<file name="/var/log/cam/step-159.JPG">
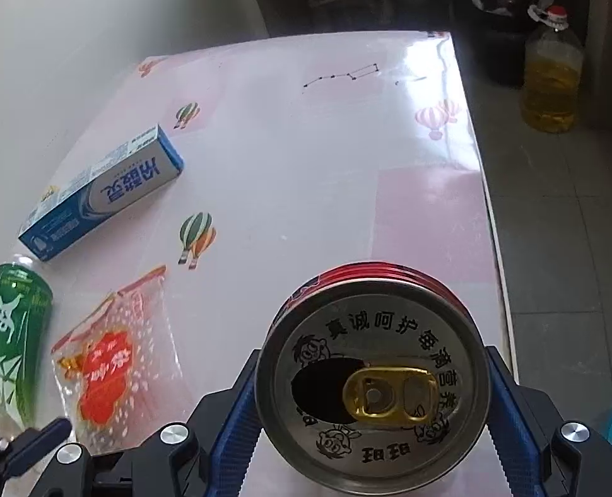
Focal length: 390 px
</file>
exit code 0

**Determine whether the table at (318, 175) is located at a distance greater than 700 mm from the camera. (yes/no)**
no

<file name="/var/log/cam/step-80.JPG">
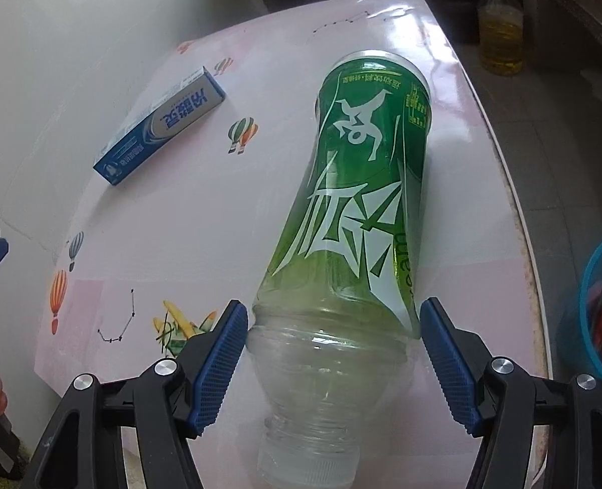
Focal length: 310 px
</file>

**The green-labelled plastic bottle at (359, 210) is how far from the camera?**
approx. 126 mm

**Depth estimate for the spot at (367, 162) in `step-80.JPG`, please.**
approx. 137 mm

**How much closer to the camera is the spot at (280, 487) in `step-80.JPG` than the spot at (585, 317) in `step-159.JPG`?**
450 mm

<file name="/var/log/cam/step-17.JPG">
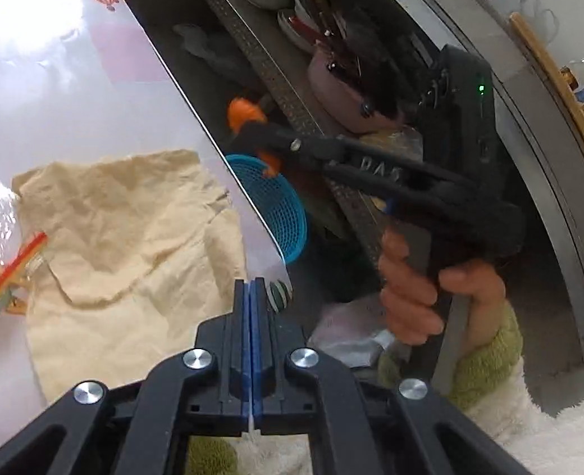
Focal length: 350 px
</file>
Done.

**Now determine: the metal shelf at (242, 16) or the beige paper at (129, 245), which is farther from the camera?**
the metal shelf

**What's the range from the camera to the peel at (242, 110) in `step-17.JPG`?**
approx. 206 mm

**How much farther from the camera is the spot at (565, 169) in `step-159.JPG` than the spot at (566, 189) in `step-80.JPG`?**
224 mm

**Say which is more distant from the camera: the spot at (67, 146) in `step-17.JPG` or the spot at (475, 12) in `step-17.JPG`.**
the spot at (475, 12) in `step-17.JPG`

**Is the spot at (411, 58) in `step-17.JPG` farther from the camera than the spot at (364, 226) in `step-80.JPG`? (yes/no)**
yes

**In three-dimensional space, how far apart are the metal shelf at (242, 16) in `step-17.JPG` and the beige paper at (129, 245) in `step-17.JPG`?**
approx. 704 mm

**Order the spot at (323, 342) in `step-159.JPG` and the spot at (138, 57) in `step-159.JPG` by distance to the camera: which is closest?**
the spot at (323, 342) in `step-159.JPG`

